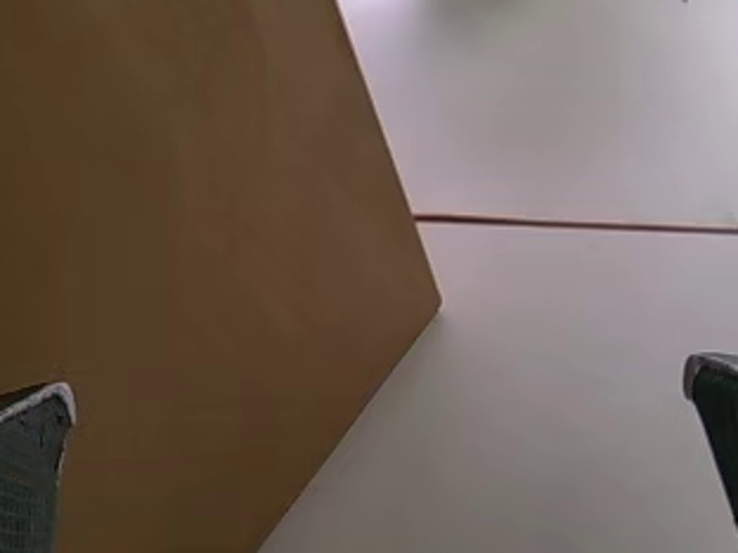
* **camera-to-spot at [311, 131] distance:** 0.219 m
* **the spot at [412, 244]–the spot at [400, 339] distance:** 0.029 m
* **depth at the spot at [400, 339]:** 0.275 m
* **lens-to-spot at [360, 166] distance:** 0.237 m
